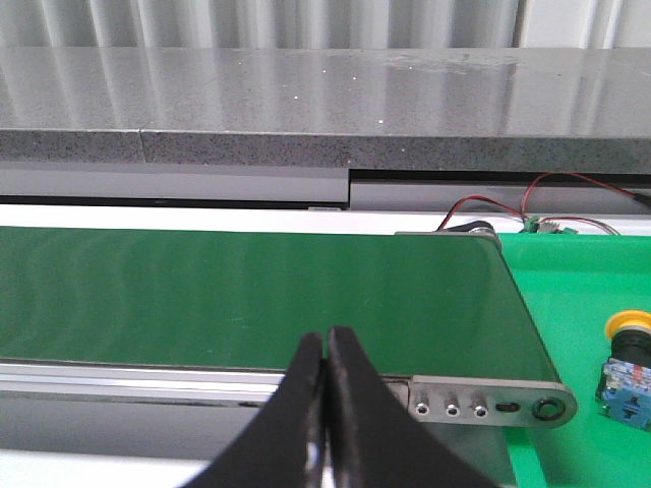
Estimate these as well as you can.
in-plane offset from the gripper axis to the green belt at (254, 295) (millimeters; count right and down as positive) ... (-47, 79)
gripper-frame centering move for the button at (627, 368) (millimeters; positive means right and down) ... (183, 117)
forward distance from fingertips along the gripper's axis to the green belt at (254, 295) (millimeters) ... 186
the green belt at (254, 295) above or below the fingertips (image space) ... above
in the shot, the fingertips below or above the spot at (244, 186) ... below
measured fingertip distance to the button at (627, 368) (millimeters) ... 273
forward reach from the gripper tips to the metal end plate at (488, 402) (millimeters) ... 109
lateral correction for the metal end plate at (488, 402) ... right
